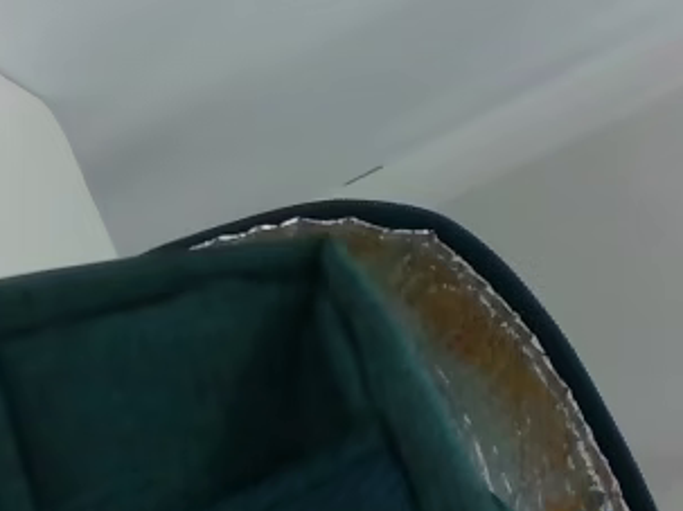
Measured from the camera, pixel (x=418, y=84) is 108.4 centimeters away.
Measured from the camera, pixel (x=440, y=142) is 128.5 centimeters away.
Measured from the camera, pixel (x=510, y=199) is 152.2 centimeters away.
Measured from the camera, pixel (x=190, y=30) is 80.0 centimeters away.
